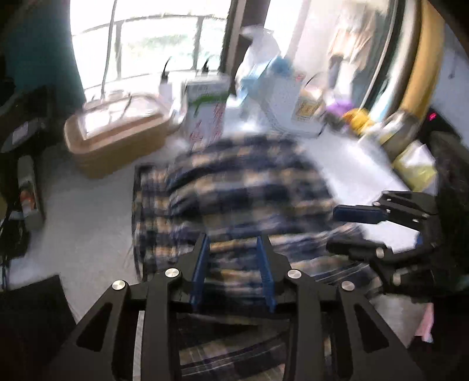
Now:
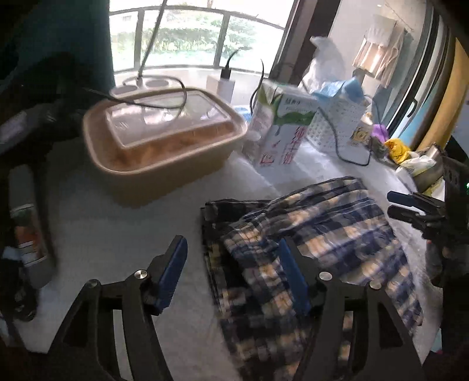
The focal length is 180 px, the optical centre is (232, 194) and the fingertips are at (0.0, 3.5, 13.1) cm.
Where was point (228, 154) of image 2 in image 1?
[161, 135]
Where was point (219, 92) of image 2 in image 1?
[160, 93]
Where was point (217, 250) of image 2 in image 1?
[139, 197]
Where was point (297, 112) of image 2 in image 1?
[209, 96]
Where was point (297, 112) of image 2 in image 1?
[207, 96]
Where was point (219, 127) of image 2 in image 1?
[149, 118]
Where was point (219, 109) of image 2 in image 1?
[154, 105]
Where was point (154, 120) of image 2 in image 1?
[107, 120]
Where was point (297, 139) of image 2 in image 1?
[218, 117]
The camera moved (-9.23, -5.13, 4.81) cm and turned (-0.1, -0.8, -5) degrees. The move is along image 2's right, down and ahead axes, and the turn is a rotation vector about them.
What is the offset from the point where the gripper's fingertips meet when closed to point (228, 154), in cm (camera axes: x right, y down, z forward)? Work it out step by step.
Same point in image 1: (161, 135)
Lens distortion: too large to triangulate
Estimated depth ≈ 19.9 cm
Right of the camera = (x - centre x) * depth / focal length = (228 - 232) * 19.9 / 180 = -0.4 cm
Down from the camera = (y - centre y) * depth / focal length = (154 - 194) * 19.9 / 180 = -4.4 cm
From the fingertips = (right, down, depth) - fingertips = (-0.4, -4.4, 19.9) - (0.0, 3.5, 13.1) = (-0.4, -7.9, 6.8) cm
Between the fingers? no
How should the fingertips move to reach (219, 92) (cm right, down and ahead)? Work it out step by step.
Same point in image 1: (160, 93)
Lens distortion: too large to triangulate
Estimated depth ≈ 22.6 cm
Right of the camera ≈ -1.9 cm
Down from the camera ≈ -14.5 cm
From the fingertips = (right, down, depth) - fingertips = (-1.9, -14.5, 22.6) - (0.0, 3.5, 13.1) = (-1.9, -18.0, 9.5) cm
Between the fingers? no
